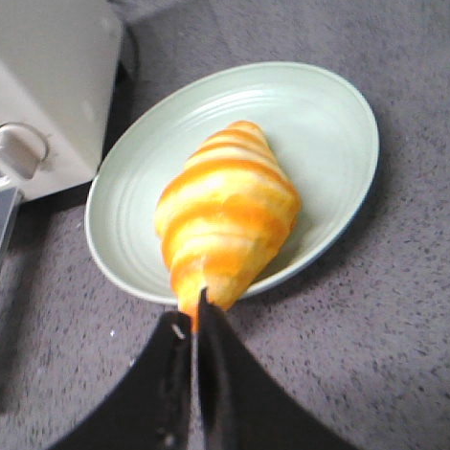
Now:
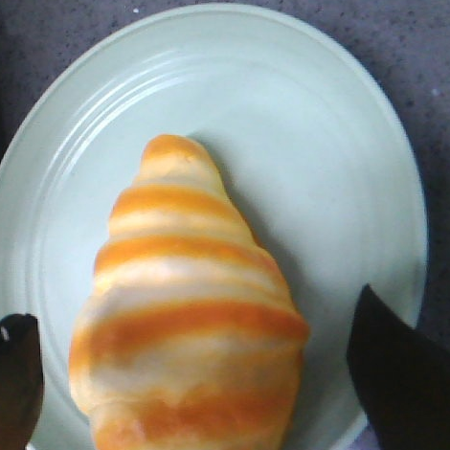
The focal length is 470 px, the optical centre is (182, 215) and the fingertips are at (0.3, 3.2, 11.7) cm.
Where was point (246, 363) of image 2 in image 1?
[264, 193]
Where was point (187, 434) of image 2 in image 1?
[223, 216]
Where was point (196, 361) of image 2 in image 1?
[238, 182]
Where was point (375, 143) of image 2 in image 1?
[362, 141]
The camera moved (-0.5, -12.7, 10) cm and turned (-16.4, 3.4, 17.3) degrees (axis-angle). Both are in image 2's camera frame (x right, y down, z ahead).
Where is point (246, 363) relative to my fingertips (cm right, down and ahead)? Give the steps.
In image 1: (264, 193)
Lens distortion: small
With the camera's turn undone = (264, 193) rotated by (16.4, -3.4, -17.3) degrees = (208, 34)
Disparity in y = 34 - 363 = -329 px
Pixels from centre = 34 - 215 = -181 px
Depth = (focal length × move down - pixels from centre × move ahead) / disparity = (470 × (-12.7) - (-181) × 10) / (-329) = (-5969 - (-1810)) / (-329) = -4159 / (-329) = 12.6 cm
Right of the camera = (x - centre x) × depth / focal length = (246 - 182) × 12.6 / 470 = 1.7 cm
Down from the camera = (y - centre y) × depth / focal length = (363 - 215) × 12.6 / 470 = 4.0 cm
From the fingertips = (right, down, depth) - fingertips = (1.7, 4.0, 12.6) - (0.3, 3.2, 11.7) = (1.4, 0.8, 0.9) cm
Between the fingers? maybe
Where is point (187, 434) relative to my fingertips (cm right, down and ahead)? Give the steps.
In image 1: (223, 216)
Lens distortion: small
With the camera's turn undone = (223, 216) rotated by (16.4, -3.4, -17.3) degrees = (174, 71)
Disparity in y = 71 - 434 = -363 px
Pixels from centre = 71 - 215 = -144 px
Depth = (focal length × move down - pixels from centre × move ahead) / disparity = (470 × (-12.7) - (-144) × 10) / (-363) = (-5969 - (-1440)) / (-363) = -4529 / (-363) = 12.5 cm
Right of the camera = (x - centre x) × depth / focal length = (187 - 182) × 12.5 / 470 = 0.1 cm
Down from the camera = (y - centre y) × depth / focal length = (434 - 215) × 12.5 / 470 = 5.8 cm
From the fingertips = (right, down, depth) - fingertips = (0.1, 5.8, 12.5) - (0.3, 3.2, 11.7) = (-0.2, 2.6, 0.8) cm
Between the fingers? no
